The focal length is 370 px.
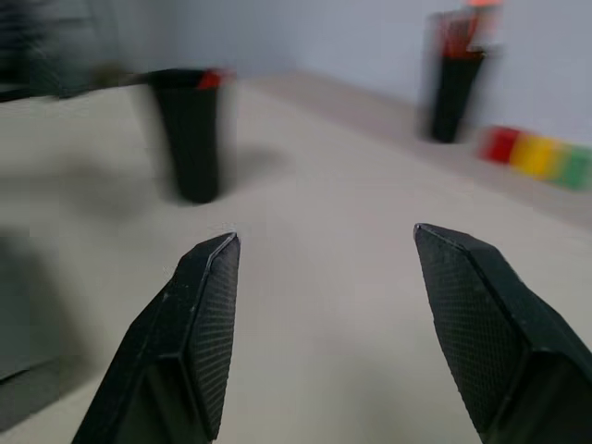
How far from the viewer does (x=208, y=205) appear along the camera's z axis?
0.366m

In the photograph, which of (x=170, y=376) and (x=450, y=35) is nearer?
(x=170, y=376)

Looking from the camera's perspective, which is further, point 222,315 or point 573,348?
point 222,315

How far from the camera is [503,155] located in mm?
476

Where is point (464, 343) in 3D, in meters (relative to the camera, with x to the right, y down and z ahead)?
(0.035, 0.024, 0.073)

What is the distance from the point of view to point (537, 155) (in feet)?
1.462

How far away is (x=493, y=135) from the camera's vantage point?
48.1 cm

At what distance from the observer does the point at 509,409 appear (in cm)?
6.2

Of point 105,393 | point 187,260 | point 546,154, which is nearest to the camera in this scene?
point 105,393

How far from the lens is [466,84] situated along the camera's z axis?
18.73 inches

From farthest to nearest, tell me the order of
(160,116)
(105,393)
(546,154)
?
1. (546,154)
2. (160,116)
3. (105,393)

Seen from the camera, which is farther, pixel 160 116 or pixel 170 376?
pixel 160 116

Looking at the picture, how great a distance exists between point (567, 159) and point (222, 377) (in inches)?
19.46

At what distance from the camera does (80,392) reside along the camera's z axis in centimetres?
20.7

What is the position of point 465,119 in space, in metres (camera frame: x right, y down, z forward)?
(0.241, -0.143, 0.509)

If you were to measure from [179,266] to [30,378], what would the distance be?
0.563ft

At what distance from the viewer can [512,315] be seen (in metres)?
0.061

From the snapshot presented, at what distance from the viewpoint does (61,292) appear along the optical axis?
26.4 cm

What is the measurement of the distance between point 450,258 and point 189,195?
30.5 centimetres

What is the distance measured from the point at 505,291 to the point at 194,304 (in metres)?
0.056

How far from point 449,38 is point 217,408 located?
52.5 cm

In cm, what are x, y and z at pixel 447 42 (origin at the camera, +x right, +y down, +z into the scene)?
(20.0, -23.3, 47.0)
